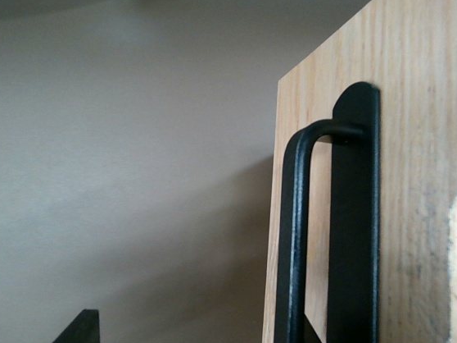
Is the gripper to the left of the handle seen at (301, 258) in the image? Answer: Yes
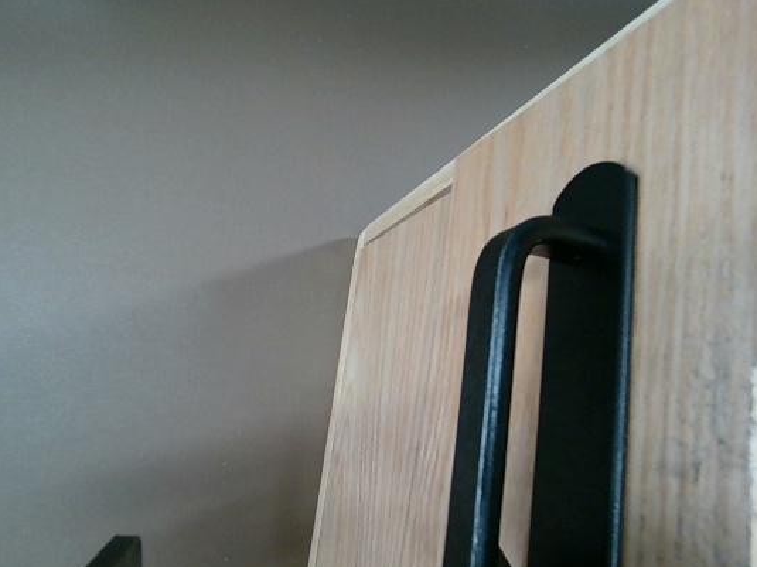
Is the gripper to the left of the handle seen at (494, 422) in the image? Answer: Yes
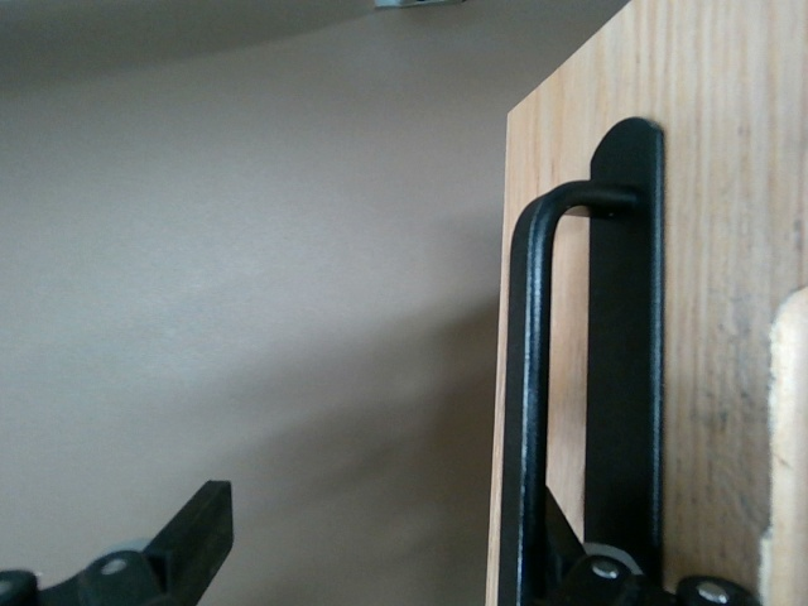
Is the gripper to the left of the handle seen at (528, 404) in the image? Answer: Yes
